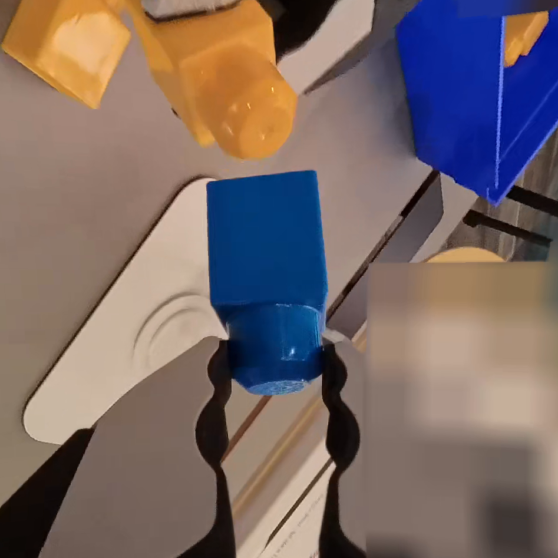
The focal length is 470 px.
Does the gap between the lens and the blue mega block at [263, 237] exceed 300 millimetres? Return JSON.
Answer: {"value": false}
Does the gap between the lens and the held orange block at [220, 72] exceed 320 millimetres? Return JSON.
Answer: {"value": false}
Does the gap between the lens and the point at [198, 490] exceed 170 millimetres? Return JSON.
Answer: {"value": false}
